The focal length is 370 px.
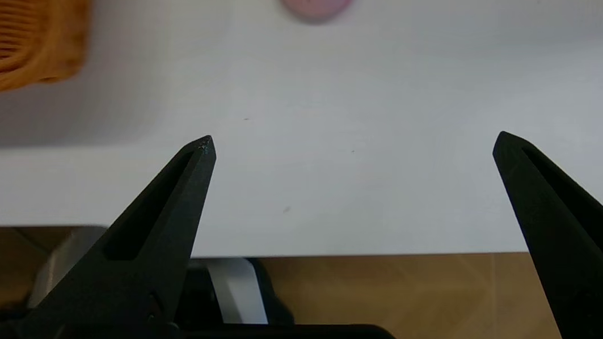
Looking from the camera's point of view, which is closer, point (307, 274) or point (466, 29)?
point (466, 29)

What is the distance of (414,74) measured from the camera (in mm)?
333

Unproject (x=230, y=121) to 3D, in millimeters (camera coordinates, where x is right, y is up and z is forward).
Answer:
(-64, 44, 335)

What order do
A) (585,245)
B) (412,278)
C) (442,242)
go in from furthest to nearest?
(412,278)
(442,242)
(585,245)

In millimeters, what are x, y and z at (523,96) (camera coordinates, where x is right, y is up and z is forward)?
(207, 68, 328)

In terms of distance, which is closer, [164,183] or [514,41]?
[164,183]

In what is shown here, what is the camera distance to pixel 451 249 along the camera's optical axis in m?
0.320

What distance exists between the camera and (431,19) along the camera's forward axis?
33.7 centimetres

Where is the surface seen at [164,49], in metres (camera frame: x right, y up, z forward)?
(-0.126, 0.112, 0.342)

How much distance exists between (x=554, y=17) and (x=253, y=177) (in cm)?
32.3

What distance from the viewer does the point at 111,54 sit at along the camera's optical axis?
343mm

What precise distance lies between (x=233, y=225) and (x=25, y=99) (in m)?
0.223

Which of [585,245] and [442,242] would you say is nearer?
[585,245]

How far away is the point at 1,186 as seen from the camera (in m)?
0.336

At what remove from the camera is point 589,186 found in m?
0.320

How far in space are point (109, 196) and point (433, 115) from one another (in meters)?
0.300

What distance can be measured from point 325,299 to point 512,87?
2.288 ft

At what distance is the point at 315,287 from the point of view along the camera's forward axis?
2.931 feet

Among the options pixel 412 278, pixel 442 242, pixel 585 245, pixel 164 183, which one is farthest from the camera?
pixel 412 278

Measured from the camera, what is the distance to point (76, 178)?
335 mm

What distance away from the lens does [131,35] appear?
0.344m

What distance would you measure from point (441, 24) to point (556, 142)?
0.153 metres

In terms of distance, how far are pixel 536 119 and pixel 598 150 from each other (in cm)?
6.4
